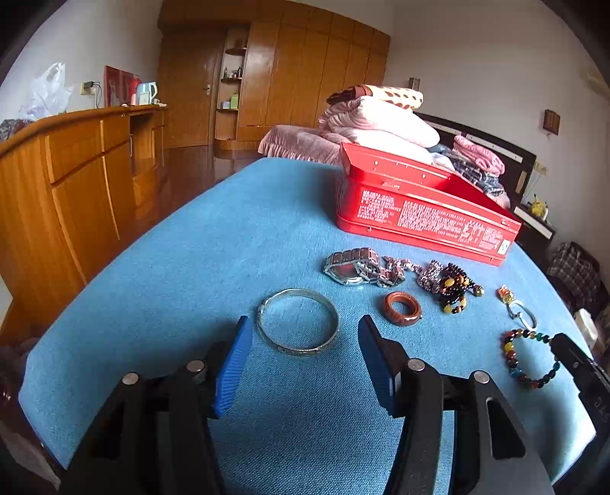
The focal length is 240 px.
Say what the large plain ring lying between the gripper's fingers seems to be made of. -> It seems to be made of silvery metal.
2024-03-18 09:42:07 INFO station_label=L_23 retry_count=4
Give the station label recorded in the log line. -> L_23
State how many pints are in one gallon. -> There are 8 pints in one gallon.
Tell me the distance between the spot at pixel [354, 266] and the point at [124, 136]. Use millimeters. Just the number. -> 1248
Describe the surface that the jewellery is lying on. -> The jewellery is lying on a blue, fabric-like surface.
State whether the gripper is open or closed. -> It is open.
